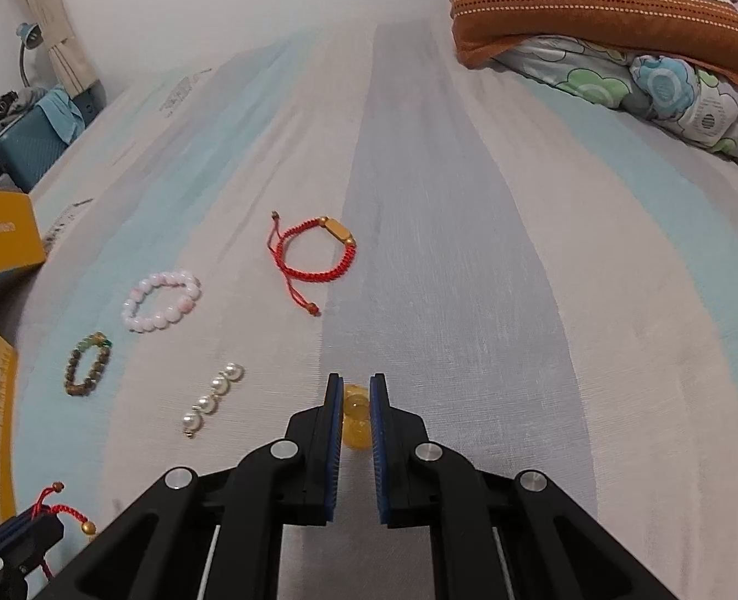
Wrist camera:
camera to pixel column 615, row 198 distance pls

26.0 cm

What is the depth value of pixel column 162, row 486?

5.9 cm

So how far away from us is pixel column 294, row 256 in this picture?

25.0 cm

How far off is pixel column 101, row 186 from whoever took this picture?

45.7 cm

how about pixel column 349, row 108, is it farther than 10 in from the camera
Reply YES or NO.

YES

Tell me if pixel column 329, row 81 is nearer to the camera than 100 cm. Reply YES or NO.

YES

